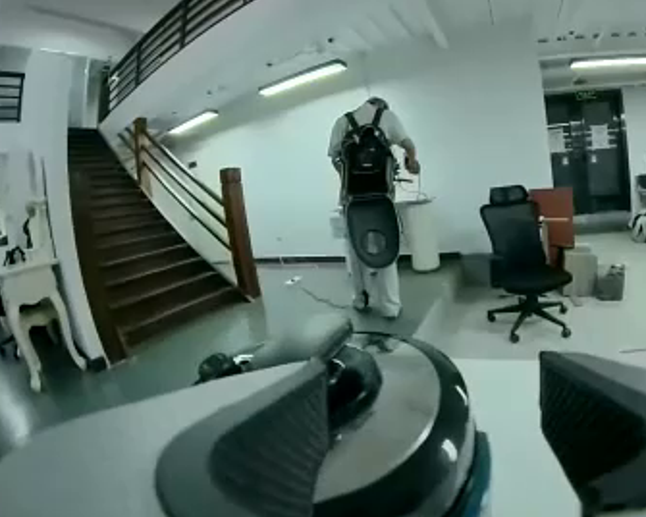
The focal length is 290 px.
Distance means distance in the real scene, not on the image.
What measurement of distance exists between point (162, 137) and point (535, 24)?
6.068 m

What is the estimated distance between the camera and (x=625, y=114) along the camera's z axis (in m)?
2.613

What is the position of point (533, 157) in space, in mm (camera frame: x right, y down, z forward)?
(2093, -1032, 2311)

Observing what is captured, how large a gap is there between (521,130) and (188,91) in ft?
14.487

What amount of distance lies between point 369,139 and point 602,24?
3210 millimetres

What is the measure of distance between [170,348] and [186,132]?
442.1 cm

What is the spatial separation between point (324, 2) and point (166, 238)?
2.960 meters

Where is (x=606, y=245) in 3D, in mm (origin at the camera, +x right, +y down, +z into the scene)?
(3843, -57, 2766)

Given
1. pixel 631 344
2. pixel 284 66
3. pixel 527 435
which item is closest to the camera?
pixel 527 435

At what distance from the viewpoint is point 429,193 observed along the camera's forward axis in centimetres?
304.6

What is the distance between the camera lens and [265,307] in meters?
2.807

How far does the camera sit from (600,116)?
3.097m

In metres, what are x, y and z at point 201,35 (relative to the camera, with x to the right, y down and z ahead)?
(-1.468, -2.254, 2.687)

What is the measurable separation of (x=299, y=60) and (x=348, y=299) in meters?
2.899

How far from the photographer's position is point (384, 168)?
68.01 inches

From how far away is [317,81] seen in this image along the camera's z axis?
3511mm

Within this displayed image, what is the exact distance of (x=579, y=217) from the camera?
12.565 ft

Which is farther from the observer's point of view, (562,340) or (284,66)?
(284,66)

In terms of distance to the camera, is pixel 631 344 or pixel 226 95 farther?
pixel 226 95

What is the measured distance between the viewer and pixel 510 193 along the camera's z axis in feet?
6.780

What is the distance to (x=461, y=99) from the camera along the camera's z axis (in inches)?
100.63

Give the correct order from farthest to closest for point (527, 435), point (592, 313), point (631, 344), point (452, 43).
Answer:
point (452, 43), point (592, 313), point (631, 344), point (527, 435)
